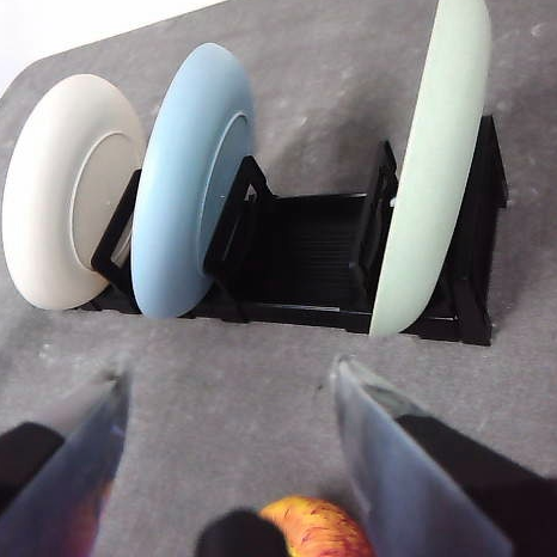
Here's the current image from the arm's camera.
Query: What horizontal direction in the frame should the apple be shifted so that it lines up with the gripper?
Result: Left.
Query: In the camera image, is the plate at (79, 147) up or down from the apple?
Result: Up.
Query: Relative to the plate at (79, 147), tell me if the apple is right or left in the image.
Result: Right.
Query: Judging by depth from the camera, is the plate at (79, 147) closer or farther than the apple?
Result: Farther.
